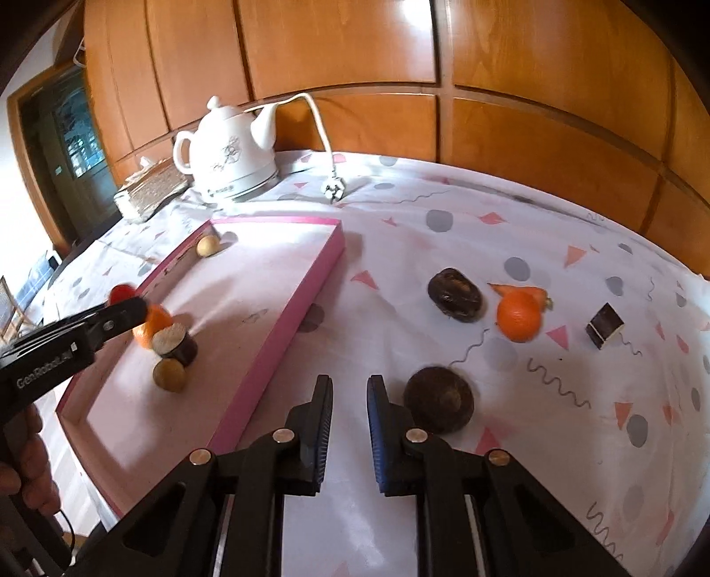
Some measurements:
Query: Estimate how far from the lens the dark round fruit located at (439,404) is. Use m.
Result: approx. 0.136 m
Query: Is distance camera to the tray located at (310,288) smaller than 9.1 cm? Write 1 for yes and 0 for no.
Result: 0
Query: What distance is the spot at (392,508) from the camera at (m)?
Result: approx. 0.118 m
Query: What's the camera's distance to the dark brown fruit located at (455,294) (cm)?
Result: approx. 19.1 cm
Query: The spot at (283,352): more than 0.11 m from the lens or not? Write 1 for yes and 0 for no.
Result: 1
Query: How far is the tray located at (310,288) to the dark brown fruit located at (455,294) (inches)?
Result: approx. 4.4 in
